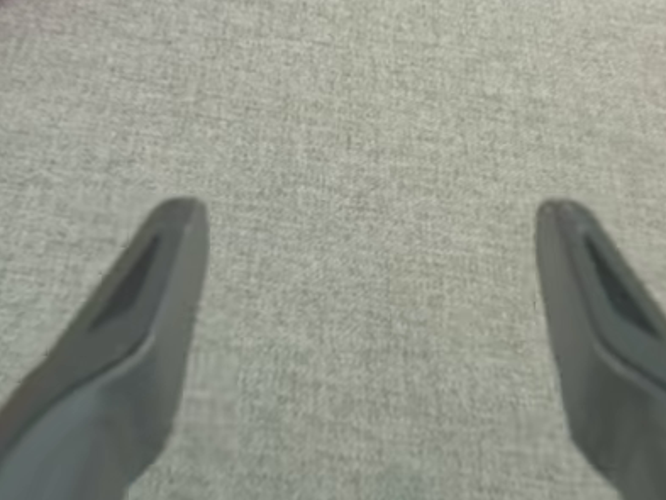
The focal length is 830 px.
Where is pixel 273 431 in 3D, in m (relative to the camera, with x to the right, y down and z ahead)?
(-0.010, 0.031, 0.145)

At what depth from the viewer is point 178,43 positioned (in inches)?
7.42

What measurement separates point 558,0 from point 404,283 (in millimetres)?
108

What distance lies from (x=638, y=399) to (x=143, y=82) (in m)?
0.13

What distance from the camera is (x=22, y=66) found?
17.6 centimetres

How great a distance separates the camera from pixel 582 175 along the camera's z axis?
0.19 meters

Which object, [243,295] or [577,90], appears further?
[577,90]

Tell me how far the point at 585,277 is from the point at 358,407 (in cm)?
6.9

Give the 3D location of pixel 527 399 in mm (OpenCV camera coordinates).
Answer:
(36, 28, 157)

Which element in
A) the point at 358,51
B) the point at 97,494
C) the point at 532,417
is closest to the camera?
the point at 97,494

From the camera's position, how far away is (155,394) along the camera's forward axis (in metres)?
0.09

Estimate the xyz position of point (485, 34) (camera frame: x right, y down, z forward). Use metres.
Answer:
(0.039, -0.056, 0.209)

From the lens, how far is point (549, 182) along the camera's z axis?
18.5 cm

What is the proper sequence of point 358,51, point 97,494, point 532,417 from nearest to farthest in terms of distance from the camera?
point 97,494
point 532,417
point 358,51

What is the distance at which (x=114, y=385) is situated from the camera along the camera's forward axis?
0.261 feet

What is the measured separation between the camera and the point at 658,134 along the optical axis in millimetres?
200

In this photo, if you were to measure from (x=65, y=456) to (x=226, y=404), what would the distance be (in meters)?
0.07

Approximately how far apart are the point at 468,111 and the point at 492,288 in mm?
47

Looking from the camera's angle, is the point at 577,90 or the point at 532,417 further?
the point at 577,90

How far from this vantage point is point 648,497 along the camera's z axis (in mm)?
77

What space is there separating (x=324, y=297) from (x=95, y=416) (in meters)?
0.09

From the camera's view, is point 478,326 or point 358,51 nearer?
point 478,326

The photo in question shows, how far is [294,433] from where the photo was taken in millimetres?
146
